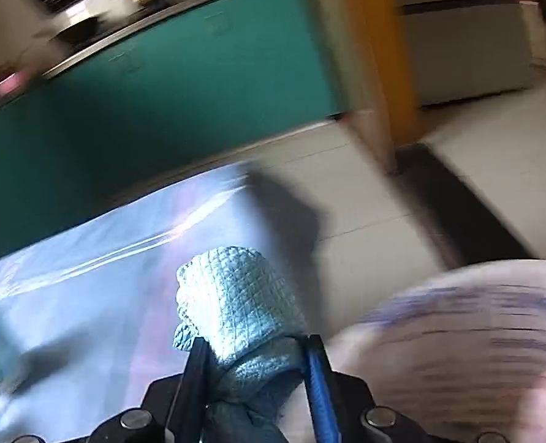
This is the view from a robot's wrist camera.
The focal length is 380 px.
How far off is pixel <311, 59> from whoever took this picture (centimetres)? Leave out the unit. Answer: 161.8
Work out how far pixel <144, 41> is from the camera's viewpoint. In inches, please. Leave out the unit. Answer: 58.7
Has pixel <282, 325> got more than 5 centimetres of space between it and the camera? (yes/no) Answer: Yes
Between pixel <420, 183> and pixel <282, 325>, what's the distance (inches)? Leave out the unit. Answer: 46.4
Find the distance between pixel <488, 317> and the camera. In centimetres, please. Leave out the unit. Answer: 23.5
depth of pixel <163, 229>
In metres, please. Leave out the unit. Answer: 0.392
